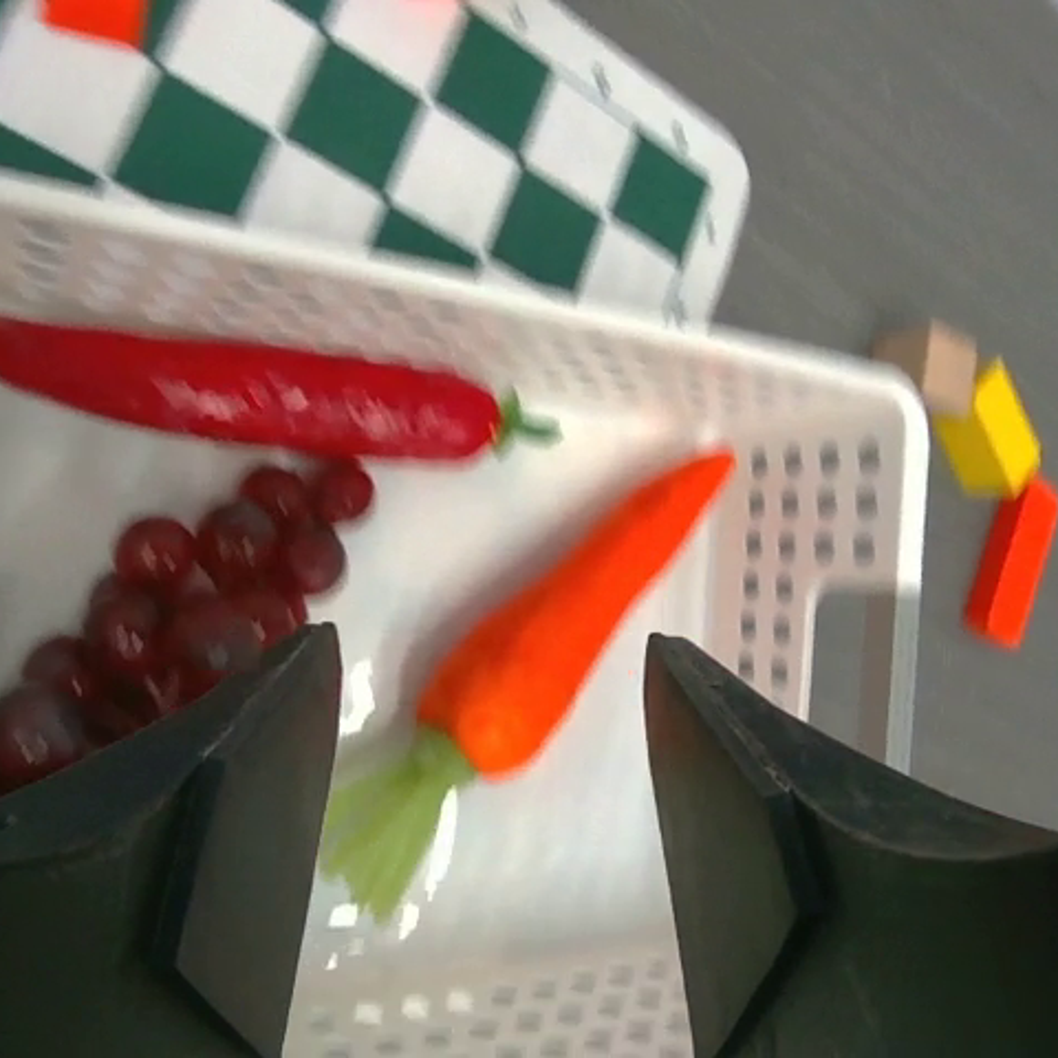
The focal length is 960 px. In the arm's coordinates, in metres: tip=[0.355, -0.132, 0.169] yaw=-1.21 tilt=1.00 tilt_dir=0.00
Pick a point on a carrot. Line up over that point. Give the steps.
Carrot: pixel (574, 596)
Where the gripper would land: (283, 613)
Error right in the image ≈ 0.095 m
Error up in the image ≈ 0.003 m
Image right, in the arm's axes = (cos(yaw), sin(yaw)) = (cos(-1.21), sin(-1.21)) = (0.353, -0.936)
Image up, in the arm's axes = (-sin(yaw), cos(yaw)) = (0.936, 0.353)
Move = error right · image right + error up · image up = 0.095 · (0.353, -0.936) + 0.003 · (0.936, 0.353) = (0.036, -0.088) m
Goal = tip + move = (0.355, -0.132) + (0.036, -0.088) = (0.391, -0.220) m
Length of the move = √(0.036² + (-0.088)²) = 0.095 m
Lined up already (within 0.02 m)? 0.095 ≥ 0.02, so no
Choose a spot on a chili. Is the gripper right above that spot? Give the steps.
Chili: pixel (210, 395)
Where the gripper would land: (283, 613)
Error right in the image ≈ -0.016 m
Error up in the image ≈ 0.057 m
Image right, in the arm's axes = (cos(yaw), sin(yaw)) = (cos(-1.21), sin(-1.21)) = (0.353, -0.936)
Image up, in the arm's axes = (-sin(yaw), cos(yaw)) = (0.936, 0.353)
Move = error right · image right + error up · image up = -0.016 · (0.353, -0.936) + 0.057 · (0.936, 0.353) = (0.048, 0.035) m
Goal = tip + move = (0.355, -0.132) + (0.048, 0.035) = (0.403, -0.097) m
Length of the move = √(0.048² + 0.035²) = 0.059 m
Lined up (within 0.02 m)? 0.059 ≥ 0.02, so no
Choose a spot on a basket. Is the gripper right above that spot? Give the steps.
Basket: pixel (807, 397)
Where the gripper would land: (283, 613)
Error right in the image ≈ 0.160 m
Error up in the image ≈ 0.066 m
Image right, in the arm's axes = (cos(yaw), sin(yaw)) = (cos(-1.21), sin(-1.21)) = (0.353, -0.936)
Image up, in the arm's axes = (-sin(yaw), cos(yaw)) = (0.936, 0.353)
Move = error right · image right + error up · image up = 0.160 · (0.353, -0.936) + 0.066 · (0.936, 0.353) = (0.118, -0.126) m
Goal = tip + move = (0.355, -0.132) + (0.118, -0.126) = (0.473, -0.258) m
Length of the move = √(0.118² + (-0.126)²) = 0.173 m
Lined up (within 0.02 m)? 0.173 ≥ 0.02, so no
